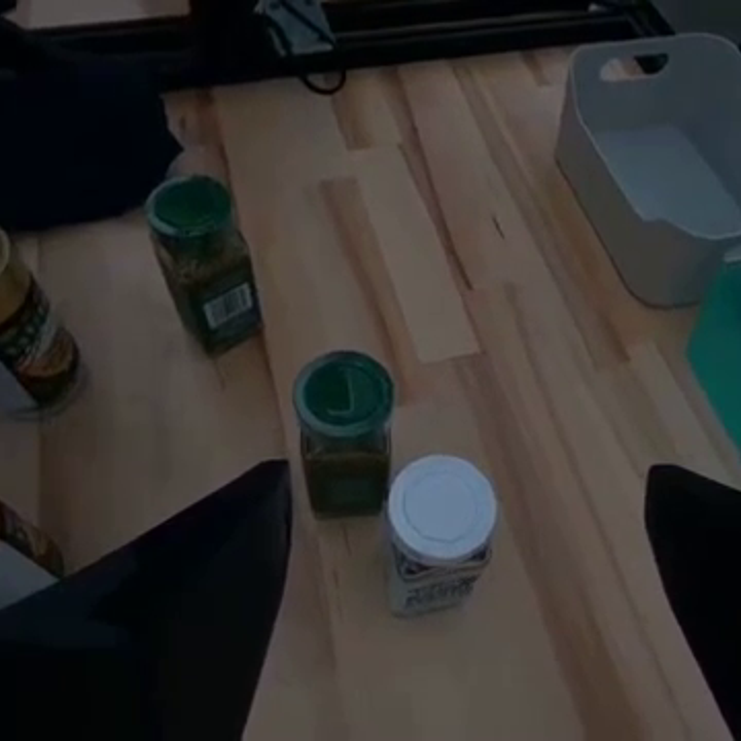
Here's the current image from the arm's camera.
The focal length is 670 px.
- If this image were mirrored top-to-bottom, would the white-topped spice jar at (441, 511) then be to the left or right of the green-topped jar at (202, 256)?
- right
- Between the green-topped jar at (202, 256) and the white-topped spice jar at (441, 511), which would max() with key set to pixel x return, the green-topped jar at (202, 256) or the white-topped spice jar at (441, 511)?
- the white-topped spice jar
